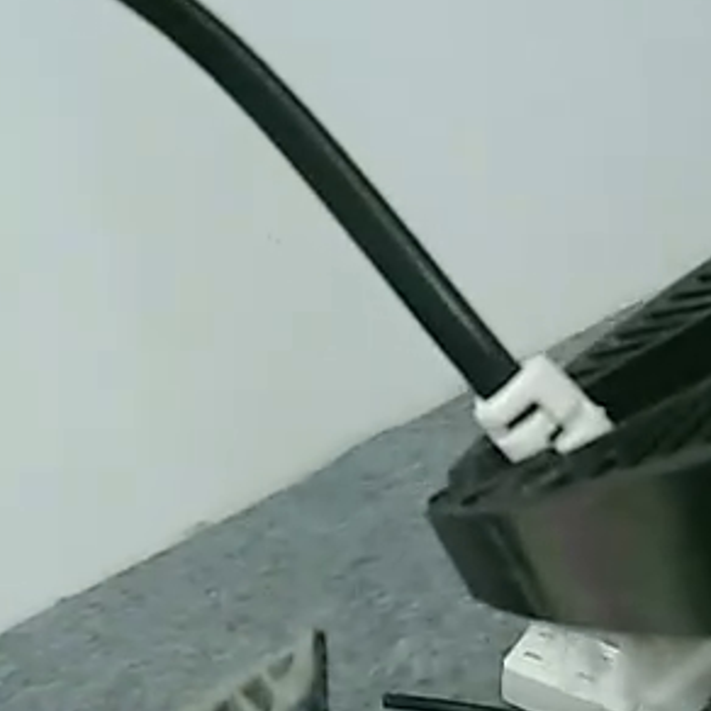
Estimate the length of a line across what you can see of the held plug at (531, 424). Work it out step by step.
Real size ≈ 1.1 cm
Endpoints: (500, 449), (578, 387)
Size in the image = √((578 - 500)² + (449 - 387)²) = 100 px
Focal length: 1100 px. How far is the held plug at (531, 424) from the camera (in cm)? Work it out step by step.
Distance from the camera = focal length · real size / size in the image = 1100 · 1.1 / 100 = 12.1 cm
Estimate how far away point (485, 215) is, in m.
0.624
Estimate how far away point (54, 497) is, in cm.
51.8
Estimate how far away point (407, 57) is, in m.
0.561
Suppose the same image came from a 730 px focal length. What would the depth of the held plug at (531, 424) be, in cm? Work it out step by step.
Distance from the camera = focal length · real size / size in the image = 730 · 1.1 / 100 = 8.0 cm
